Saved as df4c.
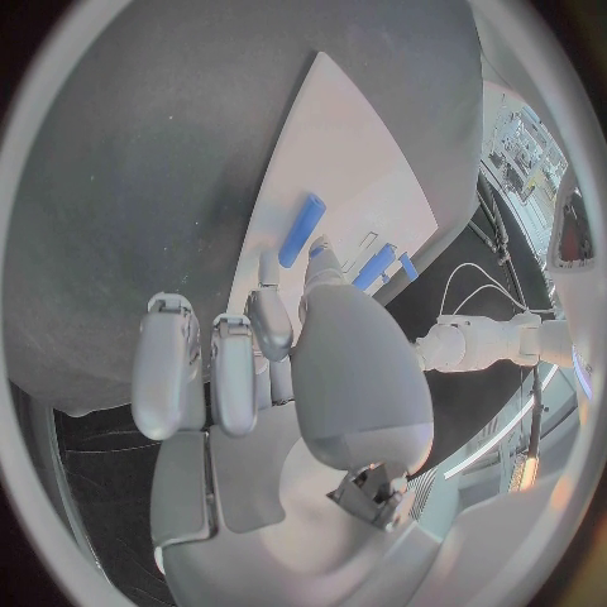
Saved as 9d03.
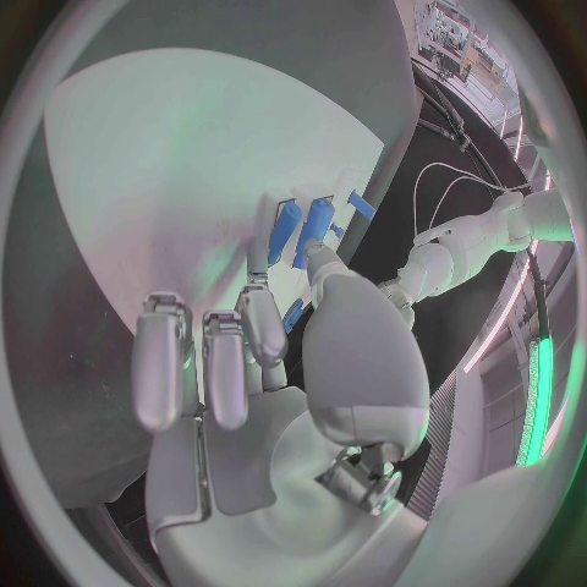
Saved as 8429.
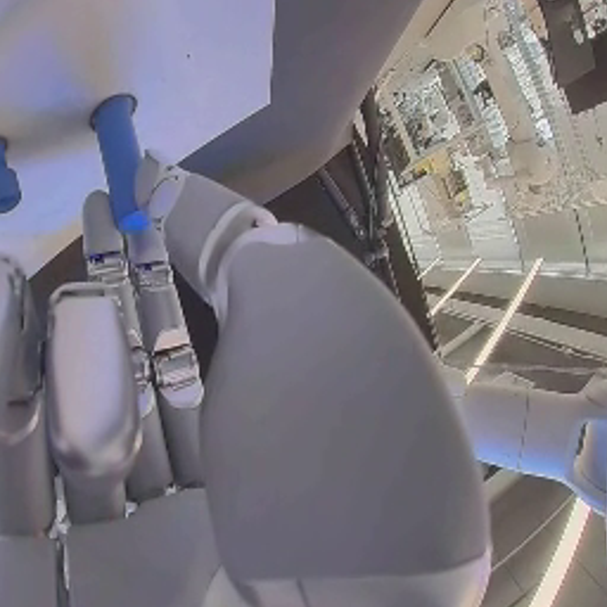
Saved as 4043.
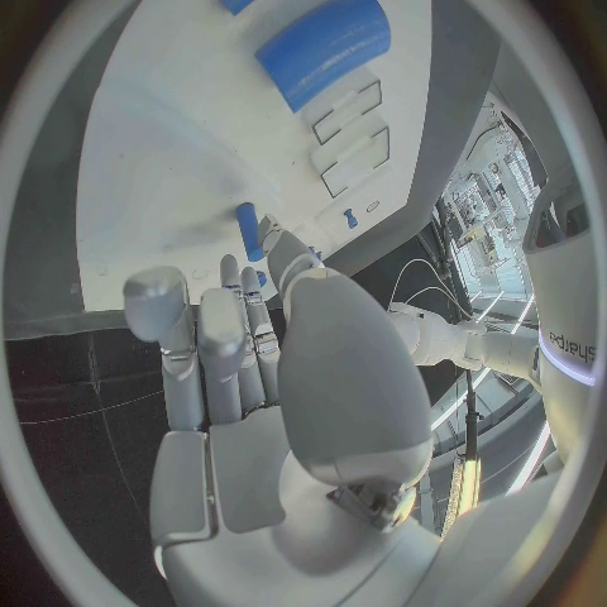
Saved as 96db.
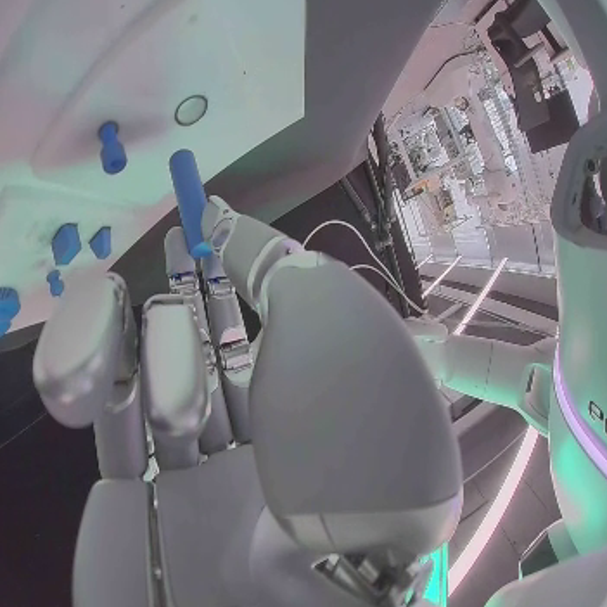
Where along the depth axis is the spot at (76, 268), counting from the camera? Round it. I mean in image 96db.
17 cm

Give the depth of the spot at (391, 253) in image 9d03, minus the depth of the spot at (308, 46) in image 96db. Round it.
59 cm

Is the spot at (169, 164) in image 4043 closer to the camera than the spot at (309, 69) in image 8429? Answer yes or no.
Yes

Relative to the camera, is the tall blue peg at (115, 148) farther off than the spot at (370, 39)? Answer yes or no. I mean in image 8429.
No

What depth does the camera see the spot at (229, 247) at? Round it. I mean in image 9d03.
11 cm

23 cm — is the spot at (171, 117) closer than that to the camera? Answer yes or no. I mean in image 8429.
Yes

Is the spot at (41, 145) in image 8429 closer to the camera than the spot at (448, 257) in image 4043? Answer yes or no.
Yes

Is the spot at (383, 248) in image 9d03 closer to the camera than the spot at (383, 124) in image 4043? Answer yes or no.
No

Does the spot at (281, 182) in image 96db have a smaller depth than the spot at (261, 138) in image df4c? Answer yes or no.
No

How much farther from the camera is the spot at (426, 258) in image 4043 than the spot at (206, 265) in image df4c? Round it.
52 cm

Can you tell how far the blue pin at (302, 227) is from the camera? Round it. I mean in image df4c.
12 cm

